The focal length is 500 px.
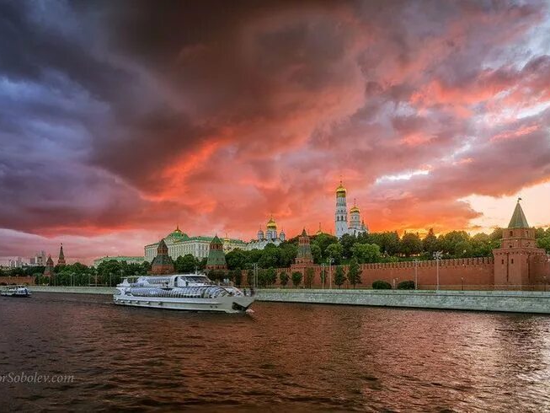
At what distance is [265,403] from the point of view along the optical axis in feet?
48.6

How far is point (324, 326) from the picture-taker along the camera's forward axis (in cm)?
3451

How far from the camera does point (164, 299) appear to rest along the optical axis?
54862mm

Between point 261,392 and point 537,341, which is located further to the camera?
point 537,341

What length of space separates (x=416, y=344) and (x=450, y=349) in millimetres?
1951

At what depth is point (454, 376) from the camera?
1825 centimetres

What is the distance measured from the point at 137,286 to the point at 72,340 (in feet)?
111

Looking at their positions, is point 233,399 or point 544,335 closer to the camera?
point 233,399

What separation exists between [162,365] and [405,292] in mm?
35644

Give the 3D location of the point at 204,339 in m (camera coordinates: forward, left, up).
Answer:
(28.95, 4.09, -7.69)

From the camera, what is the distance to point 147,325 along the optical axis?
122 feet

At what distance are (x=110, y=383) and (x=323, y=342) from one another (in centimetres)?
1249

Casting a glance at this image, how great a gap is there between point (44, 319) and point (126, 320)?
26.8 feet

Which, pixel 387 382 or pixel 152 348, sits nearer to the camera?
pixel 387 382

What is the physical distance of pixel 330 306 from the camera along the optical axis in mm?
56831

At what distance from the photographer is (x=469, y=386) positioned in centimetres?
1685

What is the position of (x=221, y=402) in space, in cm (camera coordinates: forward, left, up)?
(1490, 158, -584)

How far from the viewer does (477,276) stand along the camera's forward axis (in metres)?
54.6

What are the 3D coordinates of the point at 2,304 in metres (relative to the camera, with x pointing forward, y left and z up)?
(68.56, 37.31, -13.43)

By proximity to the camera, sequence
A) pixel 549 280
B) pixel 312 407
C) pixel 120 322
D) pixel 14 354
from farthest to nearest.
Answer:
1. pixel 549 280
2. pixel 120 322
3. pixel 14 354
4. pixel 312 407

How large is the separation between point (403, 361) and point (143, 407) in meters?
11.4

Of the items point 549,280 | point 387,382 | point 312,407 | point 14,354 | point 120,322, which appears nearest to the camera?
point 312,407

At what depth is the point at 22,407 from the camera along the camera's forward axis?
47.9ft
